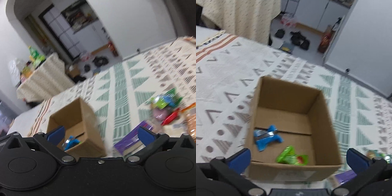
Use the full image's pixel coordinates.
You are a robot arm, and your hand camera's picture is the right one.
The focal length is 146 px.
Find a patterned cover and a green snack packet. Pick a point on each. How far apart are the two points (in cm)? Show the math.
Patterned cover: at (203, 94), depth ≈ 34.7 cm
Green snack packet: at (292, 157), depth ≈ 28.0 cm
Offset across the image ≈ 29.6 cm
Depth offset = 34.7 - 28.0 = 6.7 cm
Total distance = sqrt(offset across the image^2 + depth offset^2) = sqrt(29.6^2 + 6.7^2) = 30.3 cm
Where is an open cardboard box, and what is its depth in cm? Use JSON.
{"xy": [321, 121], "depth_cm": 32.9}
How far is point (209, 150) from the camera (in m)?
0.262
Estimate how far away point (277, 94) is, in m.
0.352
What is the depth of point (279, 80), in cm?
32.5
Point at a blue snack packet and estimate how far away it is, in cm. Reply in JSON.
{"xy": [266, 137], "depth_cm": 29.7}
